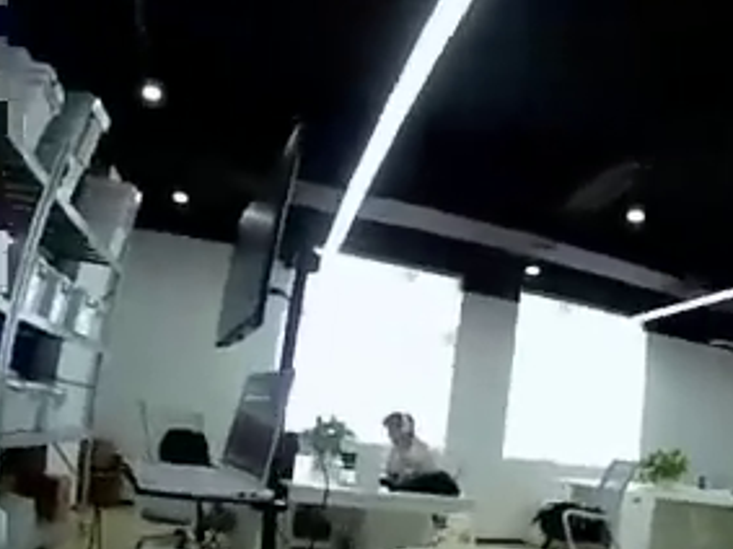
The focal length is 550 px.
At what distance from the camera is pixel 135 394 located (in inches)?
170.17

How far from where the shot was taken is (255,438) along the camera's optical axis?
42.82 inches

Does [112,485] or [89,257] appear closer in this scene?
[89,257]

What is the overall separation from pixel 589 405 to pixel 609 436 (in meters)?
0.37

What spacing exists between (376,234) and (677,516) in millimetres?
3432

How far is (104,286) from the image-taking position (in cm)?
350.9

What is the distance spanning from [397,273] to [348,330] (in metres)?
0.72

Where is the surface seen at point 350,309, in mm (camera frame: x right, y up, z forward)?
(-138, -305, 4861)

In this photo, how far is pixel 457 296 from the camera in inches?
198.84

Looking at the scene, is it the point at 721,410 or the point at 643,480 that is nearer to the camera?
the point at 643,480

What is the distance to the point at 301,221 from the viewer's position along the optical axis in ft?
14.83

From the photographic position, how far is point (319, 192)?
415.7cm

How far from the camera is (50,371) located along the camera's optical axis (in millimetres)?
2892

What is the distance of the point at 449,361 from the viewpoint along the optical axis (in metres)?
4.80

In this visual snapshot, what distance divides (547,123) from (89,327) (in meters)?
3.03

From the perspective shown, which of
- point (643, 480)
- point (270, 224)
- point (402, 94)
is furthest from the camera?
point (643, 480)

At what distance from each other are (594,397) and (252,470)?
4.49 metres

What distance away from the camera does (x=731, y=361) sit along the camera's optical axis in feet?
16.08

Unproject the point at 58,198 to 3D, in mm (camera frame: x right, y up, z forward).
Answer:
(-1469, 395, 2261)

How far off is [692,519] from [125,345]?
4657mm

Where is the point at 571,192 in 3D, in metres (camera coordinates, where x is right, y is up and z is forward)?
(1.450, 0.620, 3.737)

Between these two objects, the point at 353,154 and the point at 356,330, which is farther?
the point at 356,330

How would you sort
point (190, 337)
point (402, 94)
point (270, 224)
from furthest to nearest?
point (190, 337) → point (402, 94) → point (270, 224)
